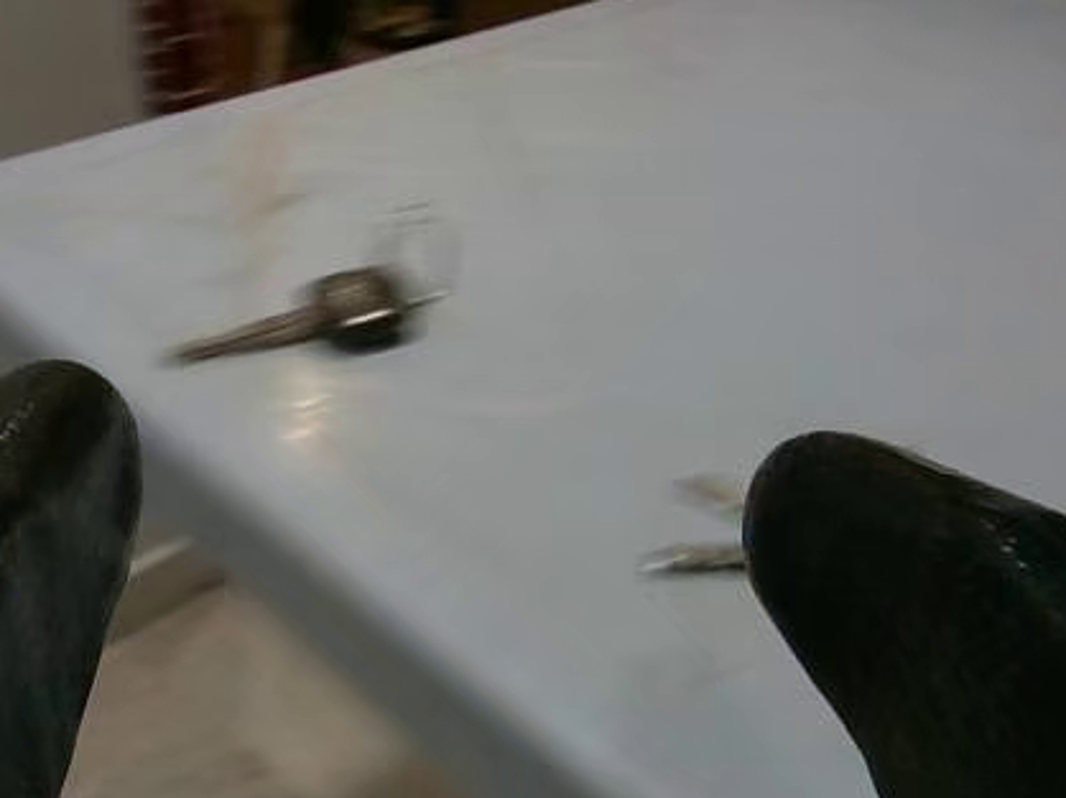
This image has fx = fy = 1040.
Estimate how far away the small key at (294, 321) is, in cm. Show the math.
Real size ≈ 7.3 cm
Endpoints: (184, 342), (410, 301)
Apparent size = √((410 - 184)² + (342 - 301)²) = 230 px
Depth = focal length · real size / apparent size = 1040 · 7.3 / 230 = 33.0 cm
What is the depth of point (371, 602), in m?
0.239
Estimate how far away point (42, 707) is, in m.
0.078
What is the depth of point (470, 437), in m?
0.290
